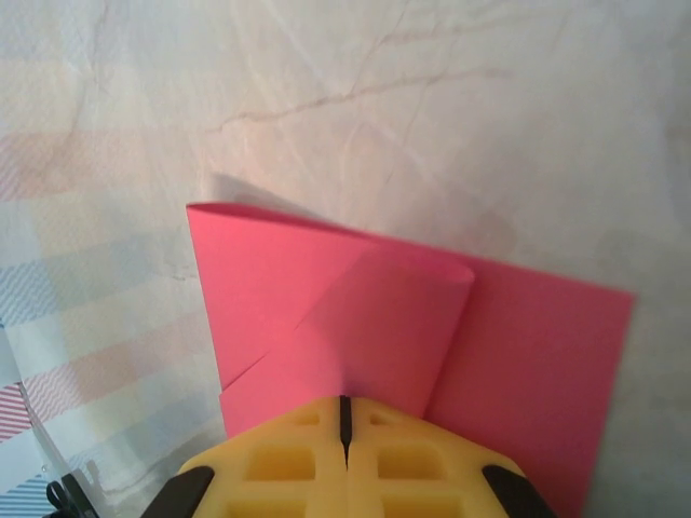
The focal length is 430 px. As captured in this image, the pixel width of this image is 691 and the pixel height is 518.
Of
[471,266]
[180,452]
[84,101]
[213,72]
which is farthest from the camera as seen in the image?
[180,452]

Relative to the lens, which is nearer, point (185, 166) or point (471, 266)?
point (471, 266)

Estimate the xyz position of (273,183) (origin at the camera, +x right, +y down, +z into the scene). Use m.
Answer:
(-0.014, -0.017, 0.092)

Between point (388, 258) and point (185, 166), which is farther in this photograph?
point (185, 166)

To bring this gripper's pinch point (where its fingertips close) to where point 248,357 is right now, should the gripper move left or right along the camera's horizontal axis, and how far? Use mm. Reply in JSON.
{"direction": "left", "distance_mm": 26}

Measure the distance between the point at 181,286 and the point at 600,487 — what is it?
0.121m

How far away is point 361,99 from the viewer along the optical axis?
0.070 m

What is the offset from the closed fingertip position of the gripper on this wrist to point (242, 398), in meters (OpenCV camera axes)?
(-0.030, 0.005, 0.029)

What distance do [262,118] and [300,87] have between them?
0.013 m

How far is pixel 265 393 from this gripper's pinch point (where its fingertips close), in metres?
0.030

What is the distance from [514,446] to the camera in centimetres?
6.8

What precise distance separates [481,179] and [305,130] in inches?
1.43

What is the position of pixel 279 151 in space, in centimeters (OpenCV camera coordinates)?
(-1.3, -2.3, 8.8)

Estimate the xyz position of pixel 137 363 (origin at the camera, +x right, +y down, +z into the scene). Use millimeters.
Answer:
(-93, 47, 194)

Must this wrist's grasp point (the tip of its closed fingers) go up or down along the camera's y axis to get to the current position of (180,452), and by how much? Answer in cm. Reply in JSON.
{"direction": "down", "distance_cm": 5.1}

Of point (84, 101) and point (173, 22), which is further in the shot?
point (84, 101)

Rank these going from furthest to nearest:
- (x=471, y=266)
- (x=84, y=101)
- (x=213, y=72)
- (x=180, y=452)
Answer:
(x=180, y=452)
(x=84, y=101)
(x=213, y=72)
(x=471, y=266)

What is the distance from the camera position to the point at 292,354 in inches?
3.93

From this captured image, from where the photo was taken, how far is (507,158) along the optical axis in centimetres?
5.7

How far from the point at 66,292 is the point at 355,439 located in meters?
0.246

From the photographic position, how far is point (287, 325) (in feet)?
0.319

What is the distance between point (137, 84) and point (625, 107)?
0.121 metres

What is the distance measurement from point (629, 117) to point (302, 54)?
0.053 metres

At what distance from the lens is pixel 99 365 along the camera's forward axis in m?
0.247

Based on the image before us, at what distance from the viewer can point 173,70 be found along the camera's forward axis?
10.6cm

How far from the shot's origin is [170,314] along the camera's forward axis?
0.498ft

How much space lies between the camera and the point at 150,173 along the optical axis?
13.1 cm
